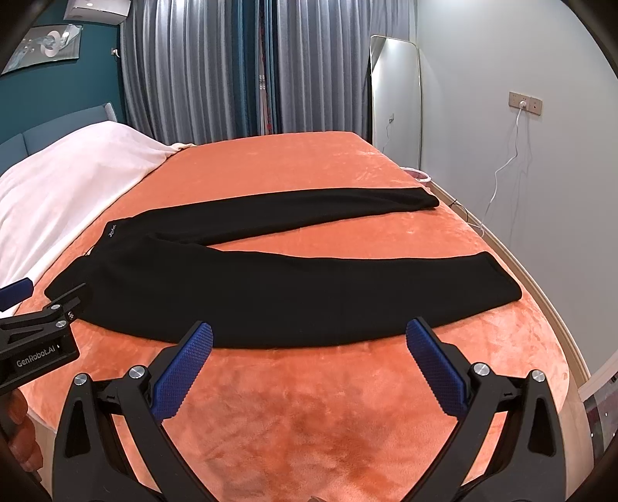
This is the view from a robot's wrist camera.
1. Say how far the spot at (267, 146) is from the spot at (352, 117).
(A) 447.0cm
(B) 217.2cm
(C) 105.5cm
C
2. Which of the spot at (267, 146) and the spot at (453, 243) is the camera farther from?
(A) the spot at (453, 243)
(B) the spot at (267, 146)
B
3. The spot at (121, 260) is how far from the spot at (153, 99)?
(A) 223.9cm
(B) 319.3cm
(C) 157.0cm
A
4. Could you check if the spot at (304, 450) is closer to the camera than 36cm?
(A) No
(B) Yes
B
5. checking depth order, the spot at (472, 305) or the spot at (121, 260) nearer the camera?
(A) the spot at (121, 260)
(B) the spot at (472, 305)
B
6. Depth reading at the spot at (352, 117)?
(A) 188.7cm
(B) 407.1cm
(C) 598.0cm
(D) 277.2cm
A
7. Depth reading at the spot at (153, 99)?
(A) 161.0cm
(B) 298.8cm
A
